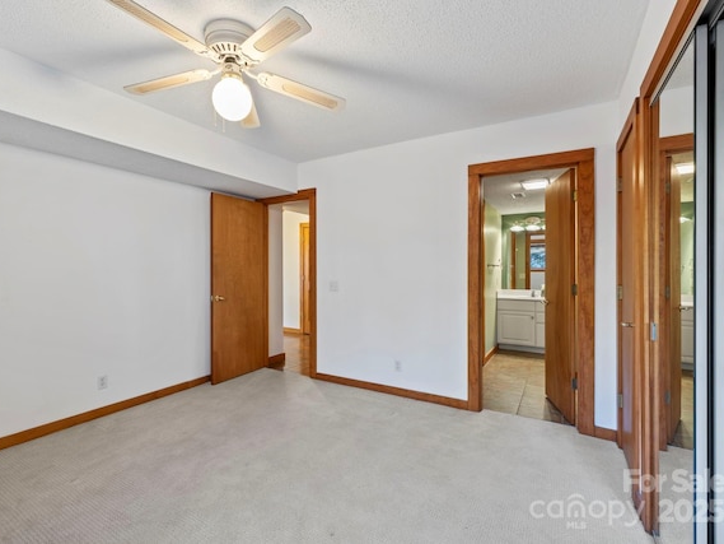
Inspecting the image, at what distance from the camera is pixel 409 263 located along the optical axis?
11.2ft

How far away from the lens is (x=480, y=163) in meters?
3.09

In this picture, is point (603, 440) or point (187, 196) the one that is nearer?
point (603, 440)

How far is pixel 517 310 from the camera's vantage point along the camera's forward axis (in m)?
5.32

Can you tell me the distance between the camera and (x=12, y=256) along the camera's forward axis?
7.84 feet

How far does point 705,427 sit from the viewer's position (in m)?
1.18

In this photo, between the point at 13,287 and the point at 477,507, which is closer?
the point at 477,507

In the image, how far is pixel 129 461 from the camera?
2201 mm

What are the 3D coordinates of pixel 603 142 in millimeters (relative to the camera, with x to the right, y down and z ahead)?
(1743, -940, 2673)

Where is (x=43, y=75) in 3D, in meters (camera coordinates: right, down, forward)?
(-1.86, -1.14, 2.01)

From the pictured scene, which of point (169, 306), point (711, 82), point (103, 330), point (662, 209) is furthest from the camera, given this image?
point (169, 306)

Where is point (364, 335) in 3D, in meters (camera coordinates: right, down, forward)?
(0.02, 0.65, 3.66)

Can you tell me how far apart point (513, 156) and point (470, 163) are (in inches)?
13.4

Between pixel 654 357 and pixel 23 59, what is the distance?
3.54 metres

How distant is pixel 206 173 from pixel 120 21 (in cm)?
157

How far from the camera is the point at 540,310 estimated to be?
517 centimetres

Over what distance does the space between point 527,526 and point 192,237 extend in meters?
3.56

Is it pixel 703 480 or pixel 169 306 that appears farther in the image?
pixel 169 306

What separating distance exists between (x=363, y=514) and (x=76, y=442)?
6.91 feet

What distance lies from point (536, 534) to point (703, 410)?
955 millimetres

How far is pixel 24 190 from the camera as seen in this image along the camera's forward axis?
245 cm

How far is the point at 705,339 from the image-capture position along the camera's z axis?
119 centimetres

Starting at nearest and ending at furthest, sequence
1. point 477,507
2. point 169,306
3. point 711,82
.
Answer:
point 711,82 → point 477,507 → point 169,306
